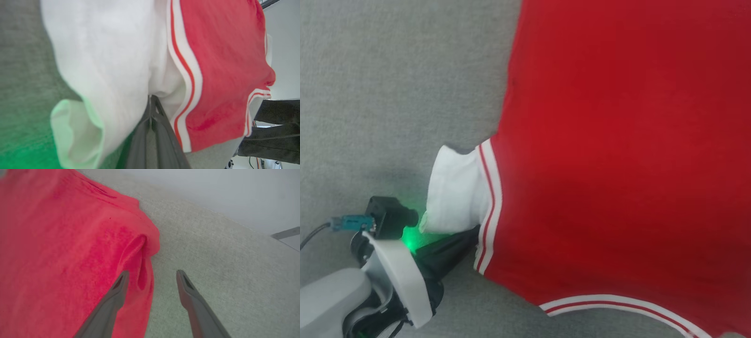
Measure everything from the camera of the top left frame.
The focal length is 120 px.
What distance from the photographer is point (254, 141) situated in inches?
25.38

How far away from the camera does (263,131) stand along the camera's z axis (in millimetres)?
632

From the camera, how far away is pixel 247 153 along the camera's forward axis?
25.87 inches
